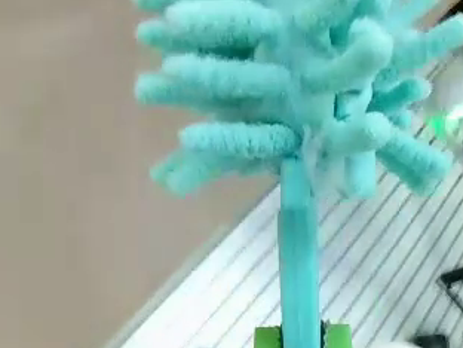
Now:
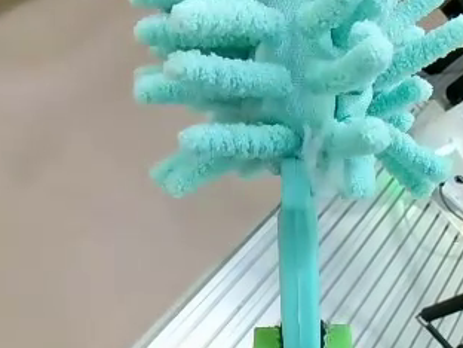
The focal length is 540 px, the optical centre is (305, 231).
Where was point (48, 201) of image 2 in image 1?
[52, 159]
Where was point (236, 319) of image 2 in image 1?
[250, 279]
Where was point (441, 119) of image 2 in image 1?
out of view
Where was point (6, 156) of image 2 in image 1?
[10, 114]
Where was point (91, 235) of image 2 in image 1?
[96, 194]
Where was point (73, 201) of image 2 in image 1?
[78, 159]
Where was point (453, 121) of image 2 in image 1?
out of view
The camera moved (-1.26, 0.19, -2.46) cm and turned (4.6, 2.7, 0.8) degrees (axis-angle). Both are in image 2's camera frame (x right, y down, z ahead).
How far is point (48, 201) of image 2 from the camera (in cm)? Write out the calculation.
Match in image 1: (52, 159)
Lens distortion: too large to triangulate
Depth by eye ~ 52.7 cm
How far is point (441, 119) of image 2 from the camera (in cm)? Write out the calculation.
Match in image 1: out of view, so can't triangulate
Depth by eye ~ 102.5 cm
